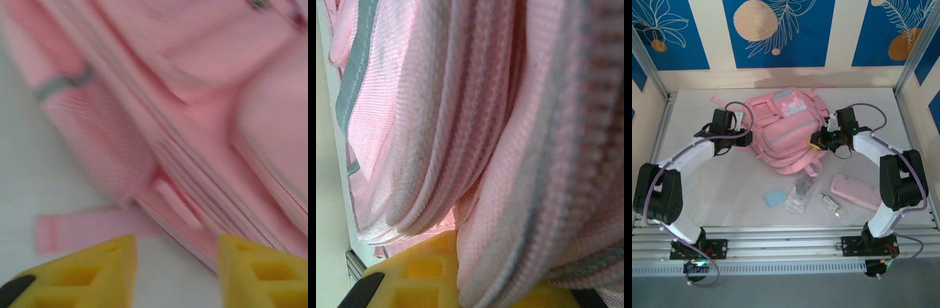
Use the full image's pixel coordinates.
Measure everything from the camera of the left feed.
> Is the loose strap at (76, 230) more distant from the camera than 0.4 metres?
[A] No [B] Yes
A
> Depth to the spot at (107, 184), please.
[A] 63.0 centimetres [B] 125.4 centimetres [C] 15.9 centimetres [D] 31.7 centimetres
C
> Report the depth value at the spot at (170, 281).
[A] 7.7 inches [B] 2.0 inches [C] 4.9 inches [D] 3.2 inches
A
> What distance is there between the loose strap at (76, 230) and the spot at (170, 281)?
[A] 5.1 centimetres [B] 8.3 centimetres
B
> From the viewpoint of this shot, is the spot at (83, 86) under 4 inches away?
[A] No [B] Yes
A
